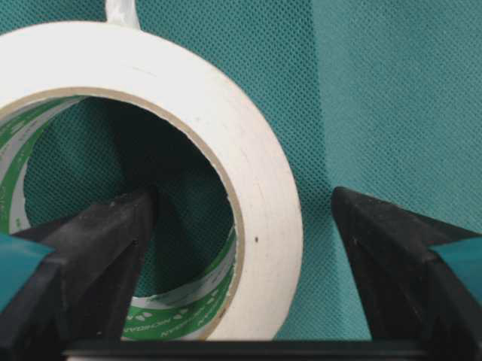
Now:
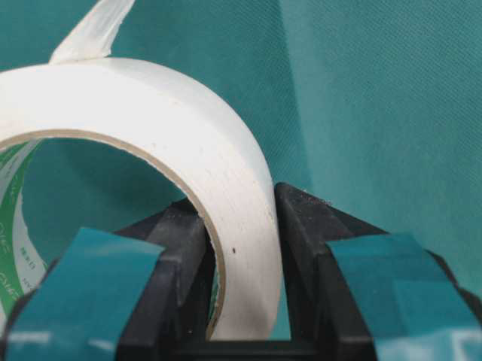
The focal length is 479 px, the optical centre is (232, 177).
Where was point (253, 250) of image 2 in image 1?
moved
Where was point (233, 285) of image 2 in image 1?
moved
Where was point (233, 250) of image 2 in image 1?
moved
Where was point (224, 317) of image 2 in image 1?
moved
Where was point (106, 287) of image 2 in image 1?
out of view
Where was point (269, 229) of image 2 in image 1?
moved
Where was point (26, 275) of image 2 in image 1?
out of view
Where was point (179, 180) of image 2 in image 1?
moved
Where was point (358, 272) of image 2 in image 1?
on the gripper
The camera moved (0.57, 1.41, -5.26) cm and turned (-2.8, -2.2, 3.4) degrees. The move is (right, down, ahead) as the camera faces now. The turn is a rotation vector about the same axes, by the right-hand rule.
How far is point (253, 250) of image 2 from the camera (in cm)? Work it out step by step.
Match in image 1: it moved, so can't triangulate
Depth ≈ 11.9 cm
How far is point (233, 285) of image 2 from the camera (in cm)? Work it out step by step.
Match in image 1: it moved, so can't triangulate
Depth ≈ 12.2 cm
